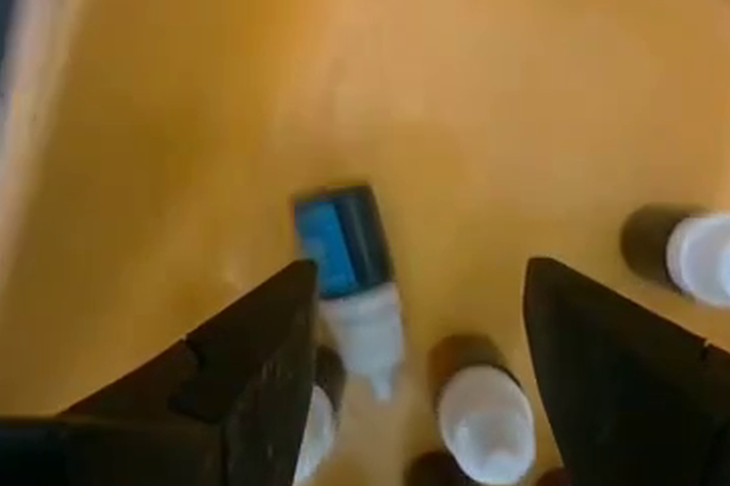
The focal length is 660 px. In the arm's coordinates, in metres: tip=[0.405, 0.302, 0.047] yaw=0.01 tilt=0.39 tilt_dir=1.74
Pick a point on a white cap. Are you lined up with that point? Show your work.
White cap: at (482, 412)
Spot straight below the gripper: (421, 256)
Error right in the image ~ 0.010 m
Error up in the image ~ -0.024 m
Image right, in the arm's axes = (cos(yaw), sin(yaw)) = (cos(0.01), sin(0.01)) = (1.000, 0.010)
Image up, in the arm's axes = (-sin(yaw), cos(yaw)) = (-0.010, 1.000)
Move = error right * image right + error up * image up = 0.010 * (1.000, 0.010) + (-0.024) * (-0.010, 1.000) = (0.010, -0.024) m
New position = tip + move = (0.405, 0.302) + (0.010, -0.024) = (0.415, 0.278) m
Distance to move = sqrt(0.010**2 + (-0.024)**2) = 0.026 m
Lined up (within 0.02 m)? 0.026 >= 0.02, so no
